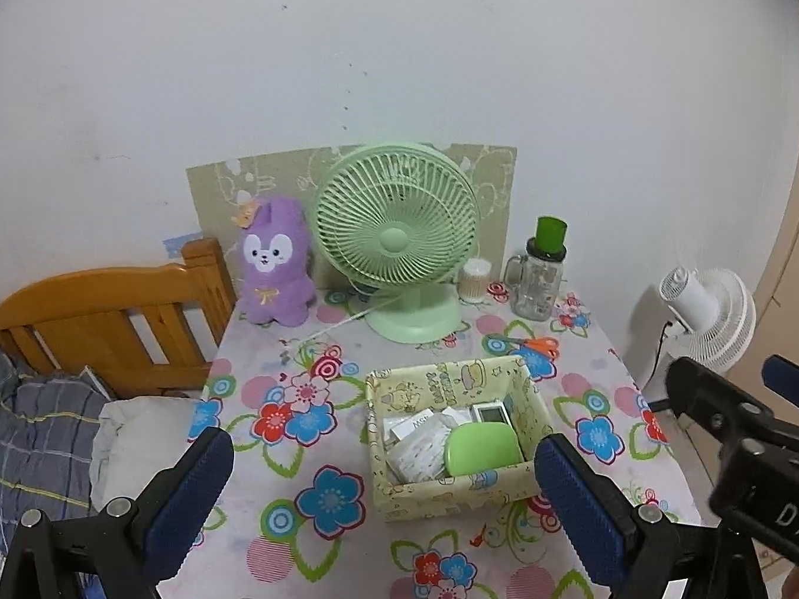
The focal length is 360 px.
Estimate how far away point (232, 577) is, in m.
0.31
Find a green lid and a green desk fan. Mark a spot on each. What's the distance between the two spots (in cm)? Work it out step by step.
Green lid: pixel (549, 232), depth ≈ 52.7 cm
Green desk fan: pixel (395, 216), depth ≈ 41.2 cm
Gap across the image ≈ 25.5 cm
Depth gap = 52.7 - 41.2 = 11.5 cm
Total distance = √(gap across the image² + depth gap²) = √(25.5² + 11.5²) = 28.0 cm
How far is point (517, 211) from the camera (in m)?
0.65
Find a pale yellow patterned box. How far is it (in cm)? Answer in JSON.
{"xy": [454, 384], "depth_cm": 44.1}
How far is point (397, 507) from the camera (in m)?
0.33
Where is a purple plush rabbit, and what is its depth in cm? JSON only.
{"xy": [277, 285], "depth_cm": 59.6}
